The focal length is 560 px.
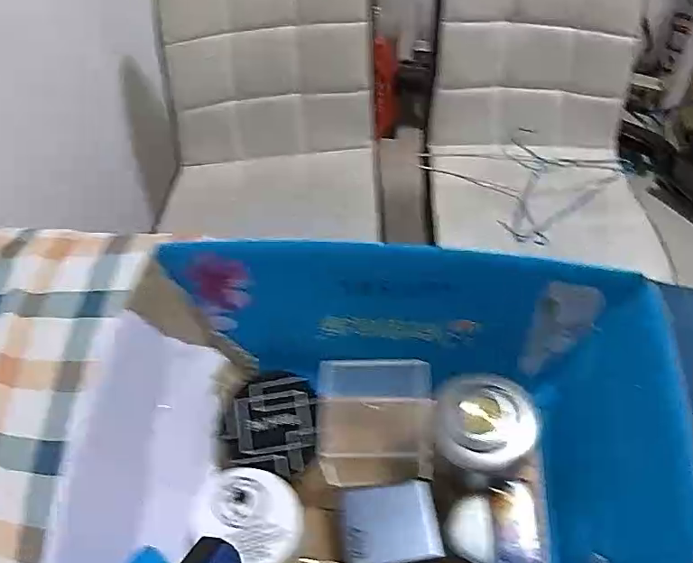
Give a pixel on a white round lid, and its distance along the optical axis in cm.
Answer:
[245, 514], 31.0 cm

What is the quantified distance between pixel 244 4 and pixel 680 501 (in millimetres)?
965

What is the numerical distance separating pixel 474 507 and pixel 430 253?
16.0 centimetres

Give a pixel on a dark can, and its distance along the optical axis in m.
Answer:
(522, 540), 0.288 m

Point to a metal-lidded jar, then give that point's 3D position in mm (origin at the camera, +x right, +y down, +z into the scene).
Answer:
(487,419), at (86, 84, 323)

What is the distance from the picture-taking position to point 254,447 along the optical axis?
1.154 ft

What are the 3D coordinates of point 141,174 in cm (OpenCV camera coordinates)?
(-45.2, -24.3, 114.1)

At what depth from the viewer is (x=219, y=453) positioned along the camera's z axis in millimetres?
372

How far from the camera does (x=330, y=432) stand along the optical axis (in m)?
0.32

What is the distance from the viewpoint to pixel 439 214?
0.99 metres

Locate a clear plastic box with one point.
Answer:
[370,419]

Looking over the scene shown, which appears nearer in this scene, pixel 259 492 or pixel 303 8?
pixel 259 492

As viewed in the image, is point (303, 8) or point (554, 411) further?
point (303, 8)

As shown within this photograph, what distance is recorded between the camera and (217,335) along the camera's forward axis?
39.1 cm

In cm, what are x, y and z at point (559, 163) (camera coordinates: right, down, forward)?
(43.7, -26.2, 109.6)

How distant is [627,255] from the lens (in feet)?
3.04

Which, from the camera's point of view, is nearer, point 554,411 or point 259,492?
point 259,492

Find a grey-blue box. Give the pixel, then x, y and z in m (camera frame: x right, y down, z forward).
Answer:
(390, 526), at (0.023, 0.147, 0.312)

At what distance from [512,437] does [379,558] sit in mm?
110

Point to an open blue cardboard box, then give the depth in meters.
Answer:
(632, 416), 0.300 meters

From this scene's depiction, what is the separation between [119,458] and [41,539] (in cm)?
13.0

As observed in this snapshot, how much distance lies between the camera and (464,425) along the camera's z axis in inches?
12.71

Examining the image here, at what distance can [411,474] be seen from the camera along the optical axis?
0.33 metres
